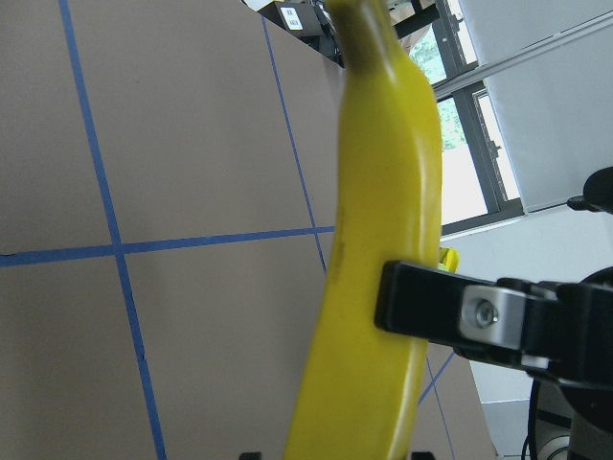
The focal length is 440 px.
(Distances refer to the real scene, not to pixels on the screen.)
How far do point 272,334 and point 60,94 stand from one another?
0.36m

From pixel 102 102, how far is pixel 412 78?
0.40 meters

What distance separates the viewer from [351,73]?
140mm

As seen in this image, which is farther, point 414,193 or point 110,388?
point 110,388

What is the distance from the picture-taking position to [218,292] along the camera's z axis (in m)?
0.52

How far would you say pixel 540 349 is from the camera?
0.15m

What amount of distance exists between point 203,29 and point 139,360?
1.519ft

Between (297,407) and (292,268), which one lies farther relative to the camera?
(292,268)

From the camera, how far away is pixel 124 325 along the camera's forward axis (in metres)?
0.40

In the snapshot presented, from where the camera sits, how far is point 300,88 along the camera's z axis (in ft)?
2.81

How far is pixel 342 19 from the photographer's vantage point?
0.452 ft

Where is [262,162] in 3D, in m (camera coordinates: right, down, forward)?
(-0.066, -0.105, 0.676)

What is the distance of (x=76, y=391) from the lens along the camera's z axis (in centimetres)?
35.2

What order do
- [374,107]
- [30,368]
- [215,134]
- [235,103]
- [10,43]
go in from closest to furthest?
[374,107]
[30,368]
[10,43]
[215,134]
[235,103]

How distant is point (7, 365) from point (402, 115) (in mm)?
329

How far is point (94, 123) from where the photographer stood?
0.43 m

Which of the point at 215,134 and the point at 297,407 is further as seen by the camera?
the point at 215,134

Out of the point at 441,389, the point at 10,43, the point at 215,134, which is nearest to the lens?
the point at 10,43

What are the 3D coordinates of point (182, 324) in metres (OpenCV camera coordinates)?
(-0.129, 0.096, 0.461)

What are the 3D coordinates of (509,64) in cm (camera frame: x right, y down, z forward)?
(60.6, -50.0, 132.7)

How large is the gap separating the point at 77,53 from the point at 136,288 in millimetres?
239

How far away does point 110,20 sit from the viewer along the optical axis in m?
0.48
